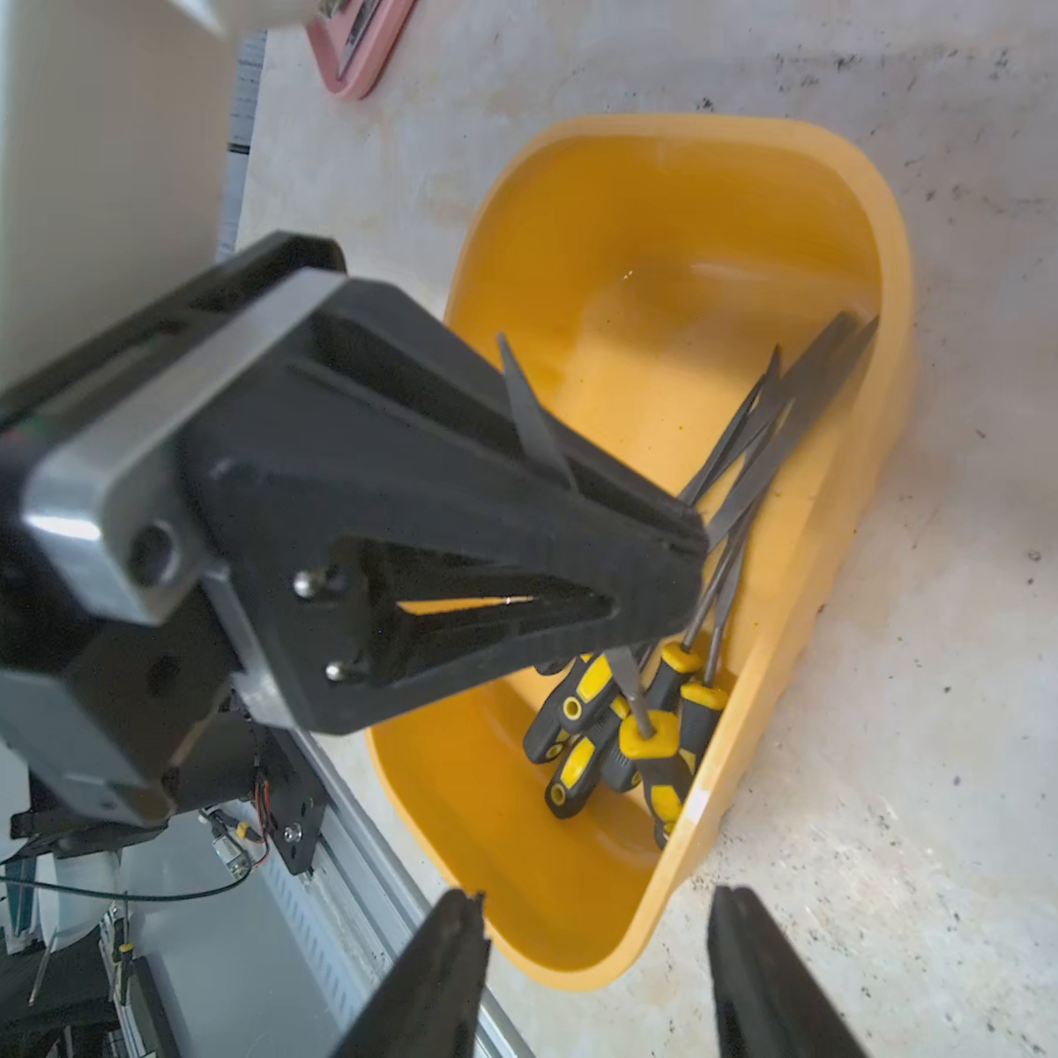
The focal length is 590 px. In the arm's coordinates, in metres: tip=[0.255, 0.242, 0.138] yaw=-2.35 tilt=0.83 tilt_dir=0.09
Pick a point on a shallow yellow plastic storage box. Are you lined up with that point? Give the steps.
Shallow yellow plastic storage box: at (892, 275)
Going straight down, the gripper lands at: (854, 727)
Offset right in the picture ≈ 0.029 m
Offset up in the picture ≈ 0.106 m
Picture right, in the arm's axes = (cos(yaw), sin(yaw)) = (cos(-2.35), sin(-2.35)) = (-0.703, -0.711)
Picture up, in the arm's axes = (-sin(yaw), cos(yaw)) = (0.711, -0.703)
Move = offset right × picture right + offset up × picture up = 0.029 × (-0.703, -0.711) + 0.106 × (0.711, -0.703) = (0.055, -0.095) m
New position = tip + move = (0.255, 0.242) + (0.055, -0.095) = (0.310, 0.147) m
Distance to move = √(0.055² + (-0.095)²) = 0.110 m
Lined up (within 0.02 m)? 0.110 ≥ 0.02, so no
